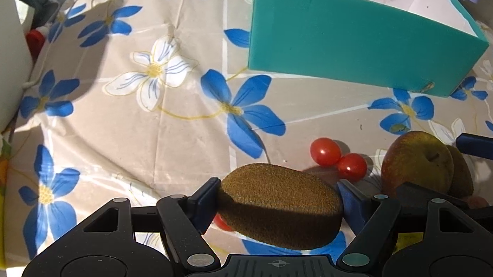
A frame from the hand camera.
Suppose a drawer is sized exactly for the teal box at (338, 10). Could the cherry tomato at (325, 151) go in it? Answer in JSON. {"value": "yes"}
Trading the positions of the apple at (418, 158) and the cherry tomato at (325, 151), which of them, the cherry tomato at (325, 151) or the apple, moves to the right? Answer in JSON. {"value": "the cherry tomato"}
To pass between the apple and the cherry tomato at (325, 151) without going around either, which side of the cherry tomato at (325, 151) should the fingers skim past, right or left? Answer in JSON. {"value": "right"}
